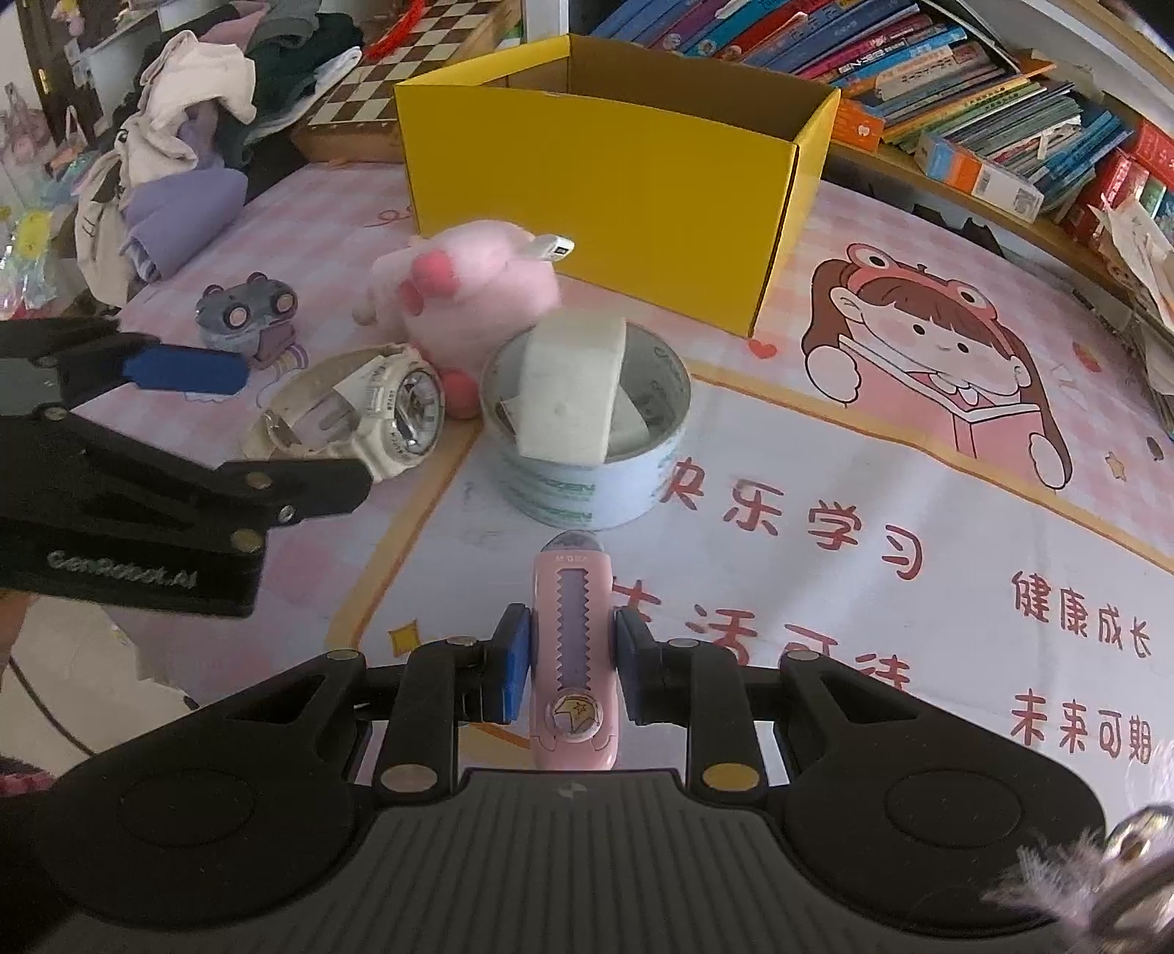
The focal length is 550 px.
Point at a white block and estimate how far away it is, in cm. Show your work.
Position in the image: (569, 393)
Opposite edges: (520, 377), (616, 394)
Apparent size = √((616 - 520)² + (394 - 377)²) = 97 px
Real size ≈ 3.0 cm
Distance = focal length × real size / apparent size = 550 × 3.0 / 97 = 17.0 cm
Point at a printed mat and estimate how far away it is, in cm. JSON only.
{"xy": [916, 469], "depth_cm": 23.9}
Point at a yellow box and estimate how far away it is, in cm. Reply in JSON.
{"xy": [623, 169], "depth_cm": 24.1}
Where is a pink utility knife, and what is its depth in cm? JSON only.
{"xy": [572, 646], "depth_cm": 13.9}
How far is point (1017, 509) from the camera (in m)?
0.225
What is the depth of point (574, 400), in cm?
16.7
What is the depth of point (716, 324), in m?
0.291
